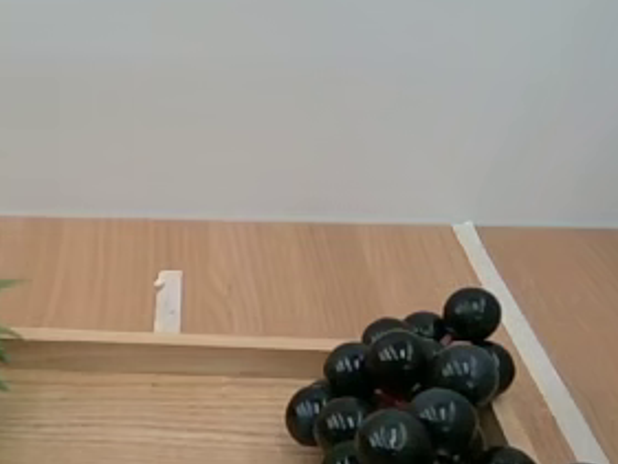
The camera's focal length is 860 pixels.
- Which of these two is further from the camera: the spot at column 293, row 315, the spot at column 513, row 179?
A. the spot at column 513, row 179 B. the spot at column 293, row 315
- A
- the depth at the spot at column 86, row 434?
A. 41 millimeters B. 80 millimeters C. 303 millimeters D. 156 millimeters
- C
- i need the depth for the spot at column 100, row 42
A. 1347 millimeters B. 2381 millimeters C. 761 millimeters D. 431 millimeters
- D
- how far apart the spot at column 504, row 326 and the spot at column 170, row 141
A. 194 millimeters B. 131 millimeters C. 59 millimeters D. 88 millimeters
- A
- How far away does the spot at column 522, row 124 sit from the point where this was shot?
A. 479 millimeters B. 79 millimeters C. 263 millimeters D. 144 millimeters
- A
